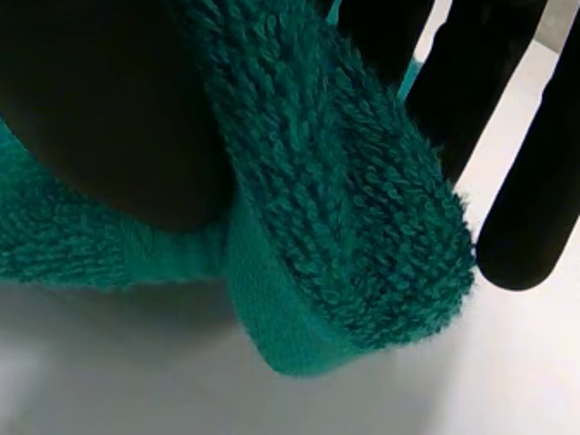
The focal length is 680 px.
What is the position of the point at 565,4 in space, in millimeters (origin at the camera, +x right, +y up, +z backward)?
(240, 185, -598)

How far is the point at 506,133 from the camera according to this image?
390 millimetres

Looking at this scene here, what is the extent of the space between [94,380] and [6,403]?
20 millimetres

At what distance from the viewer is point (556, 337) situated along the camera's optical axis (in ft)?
0.827

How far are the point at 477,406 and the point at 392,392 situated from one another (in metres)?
0.031

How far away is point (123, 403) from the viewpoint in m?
0.158

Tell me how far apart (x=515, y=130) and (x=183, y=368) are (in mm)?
294

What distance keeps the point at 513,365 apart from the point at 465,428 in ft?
0.139

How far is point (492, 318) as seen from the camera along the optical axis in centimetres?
24.4

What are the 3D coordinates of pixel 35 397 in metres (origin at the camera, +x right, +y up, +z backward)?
(-0.057, -0.040, -0.151)

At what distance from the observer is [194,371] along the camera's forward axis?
0.173 meters

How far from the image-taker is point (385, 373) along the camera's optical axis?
0.201 m

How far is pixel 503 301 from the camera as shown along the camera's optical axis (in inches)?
10.06

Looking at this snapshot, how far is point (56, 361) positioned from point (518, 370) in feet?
0.494

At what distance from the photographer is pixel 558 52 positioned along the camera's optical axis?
0.614m

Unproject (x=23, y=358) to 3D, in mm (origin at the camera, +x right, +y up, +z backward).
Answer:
(-62, -33, -157)

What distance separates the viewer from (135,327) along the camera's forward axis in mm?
176
